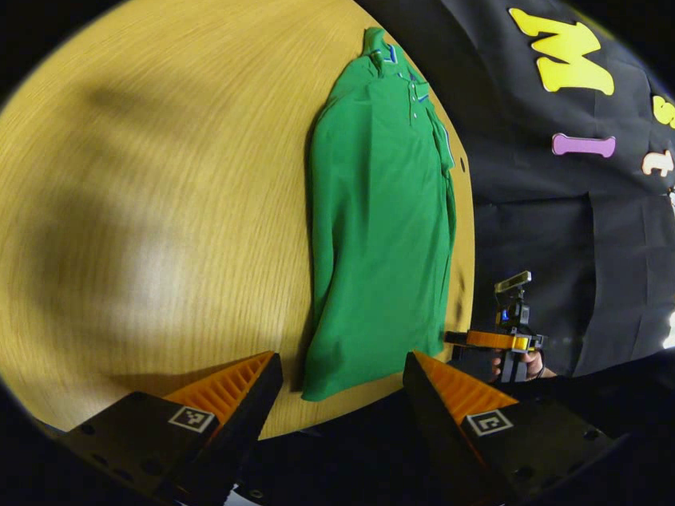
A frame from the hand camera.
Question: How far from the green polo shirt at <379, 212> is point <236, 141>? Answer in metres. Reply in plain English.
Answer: The Euclidean distance from point <236, 141> to the green polo shirt at <379, 212> measures 0.130 meters.

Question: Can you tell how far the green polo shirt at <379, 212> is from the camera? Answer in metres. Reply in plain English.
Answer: From the viewpoint of this photo, the green polo shirt at <379, 212> is 0.203 meters away.

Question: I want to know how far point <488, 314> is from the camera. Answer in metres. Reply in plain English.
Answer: Seen from the camera, point <488, 314> lies at a depth of 1.069 meters.

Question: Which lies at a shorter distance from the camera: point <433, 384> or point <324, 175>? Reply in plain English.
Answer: From the camera's viewpoint, the closer of point <433, 384> and point <324, 175> is point <433, 384>.

